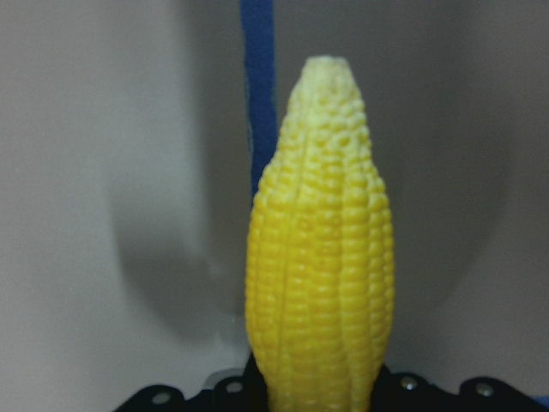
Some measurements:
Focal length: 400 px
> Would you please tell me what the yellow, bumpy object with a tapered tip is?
It is an ear of corn, possibly a toy one.
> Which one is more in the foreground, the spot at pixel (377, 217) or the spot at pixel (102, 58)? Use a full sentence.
Out of the spot at pixel (377, 217) and the spot at pixel (102, 58), closest to the camera is the spot at pixel (377, 217).
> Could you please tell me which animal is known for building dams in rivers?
The beaver
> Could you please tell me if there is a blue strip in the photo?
Yes, there is a blue strip in the photo.
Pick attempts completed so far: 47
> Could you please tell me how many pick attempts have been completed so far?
47 pick attempts
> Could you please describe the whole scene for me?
A yellow ear of corn, paler toward its tip, stands upright in the view in front of a plain greyish surface. A blue strip runs down the surface behind it, and soft shadows fall on both sides. Black gripper parts with screws are visible along the bottom edge.
